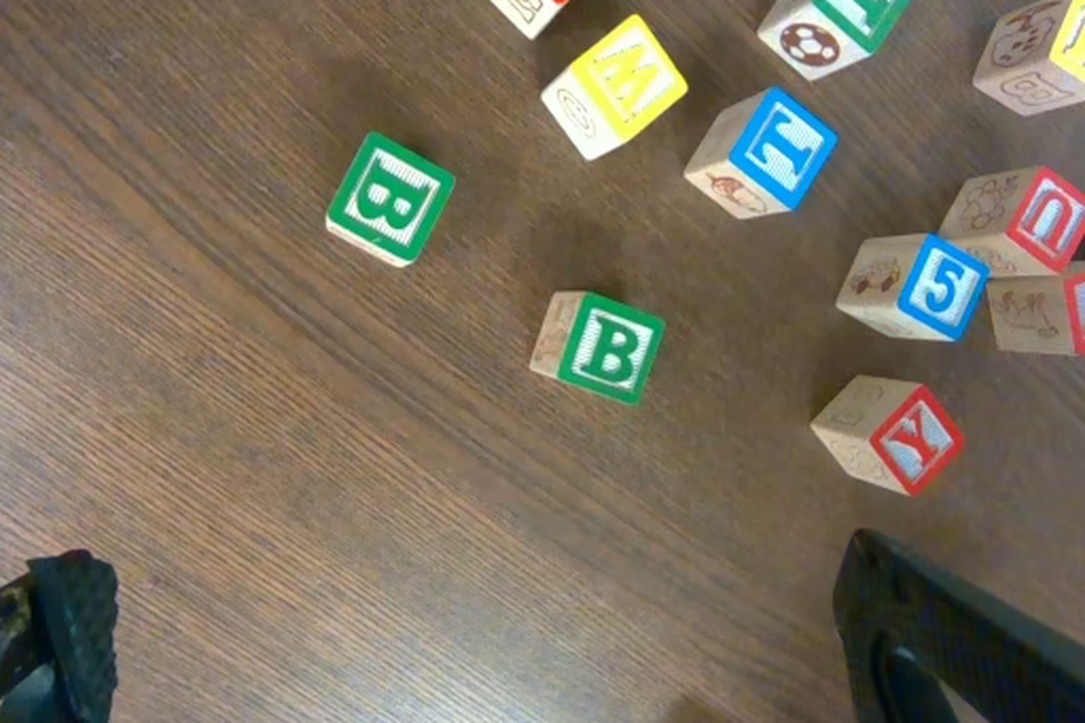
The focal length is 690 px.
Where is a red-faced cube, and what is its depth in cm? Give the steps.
Pixel: (884, 427)
Edge pixels: (849, 471), (932, 395)
Size in the image = √((932 - 849)² + (471 - 395)²) = 113 px
Physical size ≈ 4.1 cm
Distance = focal length · physical size / size in the image = 690 · 4.1 / 113 = 25.0 cm
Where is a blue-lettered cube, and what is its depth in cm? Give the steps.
Pixel: (766, 149)
Edge pixels: (715, 124), (811, 188)
Size in the image = √((811 - 715)² + (188 - 124)²) = 115 px
Physical size ≈ 3.9 cm
Distance = focal length · physical size / size in the image = 690 · 3.9 / 115 = 23.4 cm
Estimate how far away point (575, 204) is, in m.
0.247
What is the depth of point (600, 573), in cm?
25.7
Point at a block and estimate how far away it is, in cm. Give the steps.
Pixel: (619, 85)
Edge pixels: (565, 130), (663, 52)
Size in the image = √((663 - 565)² + (130 - 52)²) = 125 px
Physical size ≈ 3.9 cm
Distance = focal length · physical size / size in the image = 690 · 3.9 / 125 = 21.5 cm
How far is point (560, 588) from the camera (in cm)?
25.5
